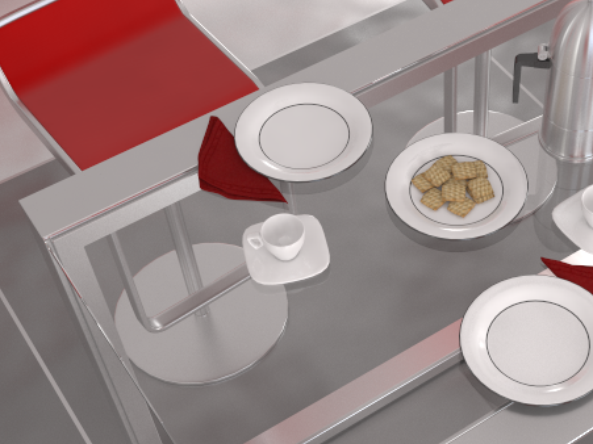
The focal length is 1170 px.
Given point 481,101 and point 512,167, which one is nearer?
point 512,167

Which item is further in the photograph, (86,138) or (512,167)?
(86,138)

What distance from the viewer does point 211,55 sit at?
238cm

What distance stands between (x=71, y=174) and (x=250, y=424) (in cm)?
87

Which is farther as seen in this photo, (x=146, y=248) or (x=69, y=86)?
(x=69, y=86)

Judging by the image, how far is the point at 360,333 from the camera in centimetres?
160

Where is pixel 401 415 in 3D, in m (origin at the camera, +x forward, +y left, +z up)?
(1.51, -0.14, -0.25)

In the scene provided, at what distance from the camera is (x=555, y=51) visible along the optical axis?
164cm

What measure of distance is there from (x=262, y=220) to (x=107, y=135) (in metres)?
0.62

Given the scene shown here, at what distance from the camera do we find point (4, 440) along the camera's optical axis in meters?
2.72

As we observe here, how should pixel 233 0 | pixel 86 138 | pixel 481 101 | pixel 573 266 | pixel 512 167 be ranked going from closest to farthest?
1. pixel 573 266
2. pixel 512 167
3. pixel 481 101
4. pixel 86 138
5. pixel 233 0

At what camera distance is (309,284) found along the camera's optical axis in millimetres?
1666

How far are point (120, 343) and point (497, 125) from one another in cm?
67

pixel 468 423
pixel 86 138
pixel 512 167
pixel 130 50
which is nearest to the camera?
pixel 468 423

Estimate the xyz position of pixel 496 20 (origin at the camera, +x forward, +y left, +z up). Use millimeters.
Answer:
(1991, -341, 346)

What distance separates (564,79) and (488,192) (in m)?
0.20

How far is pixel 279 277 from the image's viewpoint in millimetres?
1663

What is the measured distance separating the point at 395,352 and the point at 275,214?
0.27m

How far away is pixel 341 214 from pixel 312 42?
1.83 m

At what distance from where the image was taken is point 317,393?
1.55 m

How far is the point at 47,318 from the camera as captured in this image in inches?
116

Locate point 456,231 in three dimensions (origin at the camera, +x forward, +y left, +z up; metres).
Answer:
(1.68, -0.23, -0.01)

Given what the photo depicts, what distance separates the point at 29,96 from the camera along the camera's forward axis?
2.35 metres
